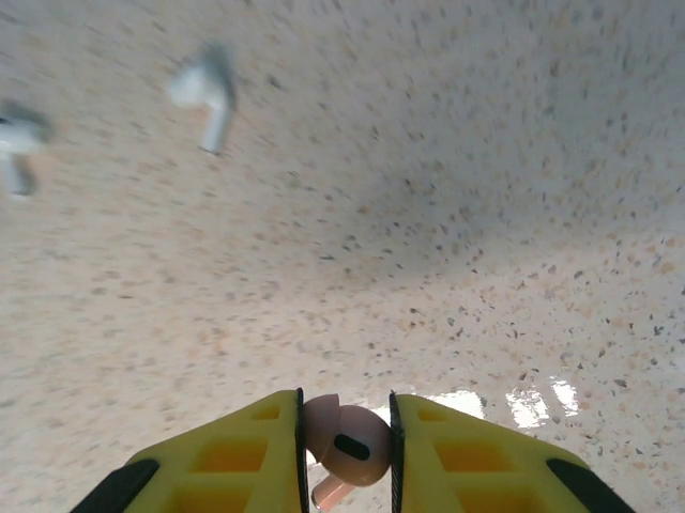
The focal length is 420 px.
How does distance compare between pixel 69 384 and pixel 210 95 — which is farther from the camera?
pixel 69 384

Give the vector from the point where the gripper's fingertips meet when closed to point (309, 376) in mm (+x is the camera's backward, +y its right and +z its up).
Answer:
(-73, -15, -11)

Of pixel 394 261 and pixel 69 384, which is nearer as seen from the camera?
pixel 394 261

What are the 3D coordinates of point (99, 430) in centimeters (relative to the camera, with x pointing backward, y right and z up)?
(-18.0, -10.6, -7.3)

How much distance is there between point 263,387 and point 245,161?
0.09m

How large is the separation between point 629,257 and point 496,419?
0.251 ft

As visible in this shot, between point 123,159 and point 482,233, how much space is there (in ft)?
0.46

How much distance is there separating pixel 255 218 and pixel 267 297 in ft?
0.10

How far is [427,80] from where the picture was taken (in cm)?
14.8

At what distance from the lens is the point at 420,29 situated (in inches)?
5.76

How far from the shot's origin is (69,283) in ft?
0.57

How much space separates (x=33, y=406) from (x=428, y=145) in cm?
20.0

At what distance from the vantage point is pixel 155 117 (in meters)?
0.16

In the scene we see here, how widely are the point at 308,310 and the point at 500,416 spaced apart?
84 mm

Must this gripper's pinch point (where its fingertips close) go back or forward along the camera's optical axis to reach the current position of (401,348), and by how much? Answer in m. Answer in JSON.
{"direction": "forward", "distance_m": 0.067}

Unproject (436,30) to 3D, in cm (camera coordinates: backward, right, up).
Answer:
(-14.6, 3.2, 8.1)

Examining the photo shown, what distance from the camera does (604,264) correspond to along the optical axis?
0.15 meters

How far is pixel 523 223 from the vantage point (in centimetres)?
15.0

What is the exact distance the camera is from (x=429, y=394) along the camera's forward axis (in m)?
0.16

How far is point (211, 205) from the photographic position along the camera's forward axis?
0.16 meters

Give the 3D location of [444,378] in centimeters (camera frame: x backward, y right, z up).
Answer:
(-16.0, 3.8, -4.5)

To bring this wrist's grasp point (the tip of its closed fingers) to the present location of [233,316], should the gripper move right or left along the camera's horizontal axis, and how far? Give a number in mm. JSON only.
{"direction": "left", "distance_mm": 45}

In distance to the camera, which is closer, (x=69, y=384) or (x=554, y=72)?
(x=554, y=72)

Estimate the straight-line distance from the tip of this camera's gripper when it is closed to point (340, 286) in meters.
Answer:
0.07

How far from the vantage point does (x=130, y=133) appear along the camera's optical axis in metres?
0.16
